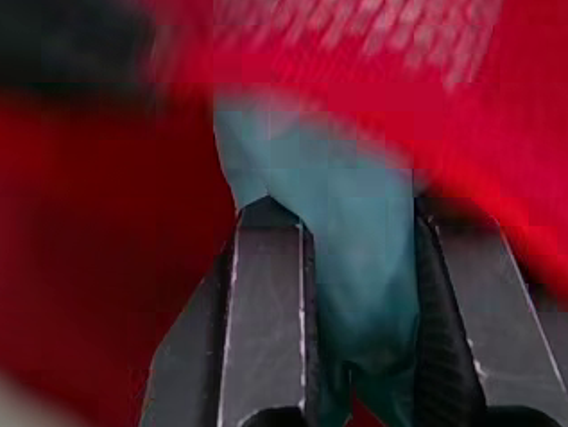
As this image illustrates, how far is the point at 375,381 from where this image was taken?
8.0cm

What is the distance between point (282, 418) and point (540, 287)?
0.030 meters

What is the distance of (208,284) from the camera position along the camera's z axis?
7.3 centimetres

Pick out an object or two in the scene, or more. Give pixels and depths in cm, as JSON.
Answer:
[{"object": "pale blue packet", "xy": [316, 160], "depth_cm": 7.8}]

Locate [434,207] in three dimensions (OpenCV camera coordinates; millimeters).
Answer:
(16, -1, 77)

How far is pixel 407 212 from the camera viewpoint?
0.251ft

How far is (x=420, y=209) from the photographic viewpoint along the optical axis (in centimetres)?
7.7

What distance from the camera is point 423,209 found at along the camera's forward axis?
7.7 cm

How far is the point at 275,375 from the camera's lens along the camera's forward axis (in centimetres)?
6.2

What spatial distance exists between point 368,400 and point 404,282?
0.017 m

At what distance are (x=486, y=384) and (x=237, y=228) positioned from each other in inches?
1.17

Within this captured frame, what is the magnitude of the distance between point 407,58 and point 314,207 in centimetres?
2.1

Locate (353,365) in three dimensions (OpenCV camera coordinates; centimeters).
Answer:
(0.8, 1.7, 7.9)

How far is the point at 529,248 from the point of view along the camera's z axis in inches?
3.02

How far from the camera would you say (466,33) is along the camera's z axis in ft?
0.273
